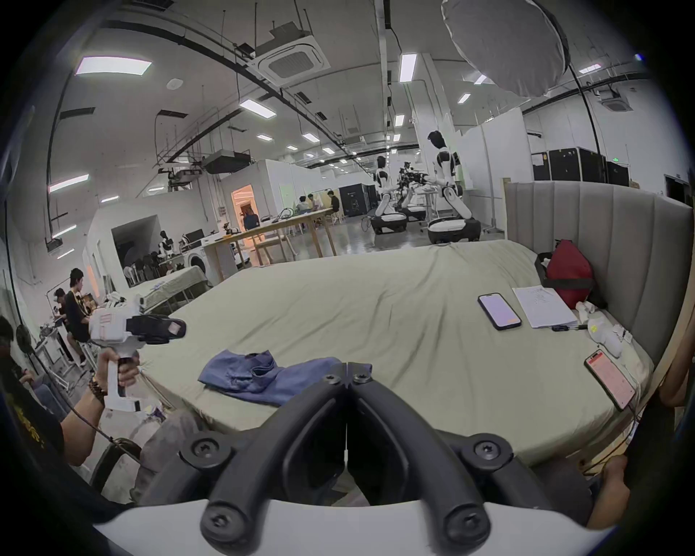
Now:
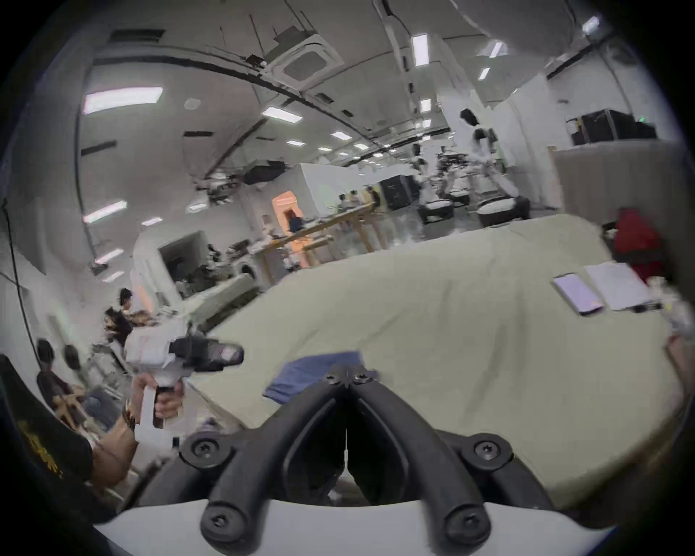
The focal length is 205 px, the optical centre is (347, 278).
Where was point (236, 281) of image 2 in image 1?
[186, 272]
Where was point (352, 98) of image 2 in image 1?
[330, 102]
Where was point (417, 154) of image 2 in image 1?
[381, 166]
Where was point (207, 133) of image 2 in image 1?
[182, 114]
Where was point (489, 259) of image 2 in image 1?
[426, 274]
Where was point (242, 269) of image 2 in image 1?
[192, 261]
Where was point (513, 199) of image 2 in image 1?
[464, 220]
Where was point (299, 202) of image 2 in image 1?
[257, 198]
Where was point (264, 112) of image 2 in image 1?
[241, 103]
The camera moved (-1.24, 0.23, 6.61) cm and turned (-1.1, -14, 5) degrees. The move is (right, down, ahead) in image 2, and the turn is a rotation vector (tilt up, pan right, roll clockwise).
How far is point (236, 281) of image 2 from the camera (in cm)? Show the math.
Same point in image 1: (186, 272)
Lens distortion: too large to triangulate
Estimated depth ≈ 209.6 cm
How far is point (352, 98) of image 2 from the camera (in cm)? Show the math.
Same point in image 1: (330, 102)
Lens distortion: too large to triangulate
Estimated depth ≈ 590.6 cm
